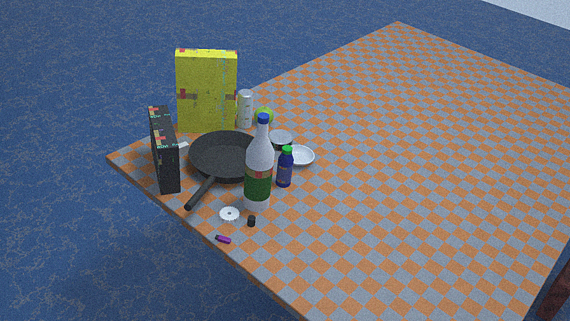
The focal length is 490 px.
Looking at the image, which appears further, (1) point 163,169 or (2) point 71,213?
(2) point 71,213

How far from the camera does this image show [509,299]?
1.24 metres

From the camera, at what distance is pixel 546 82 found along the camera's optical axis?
7.290ft

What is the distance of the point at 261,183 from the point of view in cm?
132.9

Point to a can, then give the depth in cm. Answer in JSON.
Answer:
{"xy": [244, 108], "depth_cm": 164.8}

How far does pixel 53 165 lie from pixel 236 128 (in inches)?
49.98

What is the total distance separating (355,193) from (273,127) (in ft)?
1.33

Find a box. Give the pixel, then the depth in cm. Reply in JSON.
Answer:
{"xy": [165, 149], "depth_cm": 131.4}

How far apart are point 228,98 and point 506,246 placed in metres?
0.94

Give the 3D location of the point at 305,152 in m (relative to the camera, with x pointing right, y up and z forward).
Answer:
(0.068, 0.026, 1.617)

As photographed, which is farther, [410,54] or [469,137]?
[410,54]

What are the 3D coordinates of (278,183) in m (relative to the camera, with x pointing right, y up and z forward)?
(-0.020, -0.070, 1.483)

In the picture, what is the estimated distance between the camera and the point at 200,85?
5.079ft

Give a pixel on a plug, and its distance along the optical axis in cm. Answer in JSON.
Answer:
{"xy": [222, 239], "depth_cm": 128.7}

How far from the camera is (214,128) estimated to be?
1.66 meters

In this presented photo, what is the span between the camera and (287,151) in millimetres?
1411

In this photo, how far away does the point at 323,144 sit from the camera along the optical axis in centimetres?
168.2

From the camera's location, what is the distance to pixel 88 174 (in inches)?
96.52

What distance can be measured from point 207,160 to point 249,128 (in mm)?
232

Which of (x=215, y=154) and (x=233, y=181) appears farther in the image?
(x=215, y=154)

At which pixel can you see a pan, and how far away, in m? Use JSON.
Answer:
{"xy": [218, 160], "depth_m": 1.552}
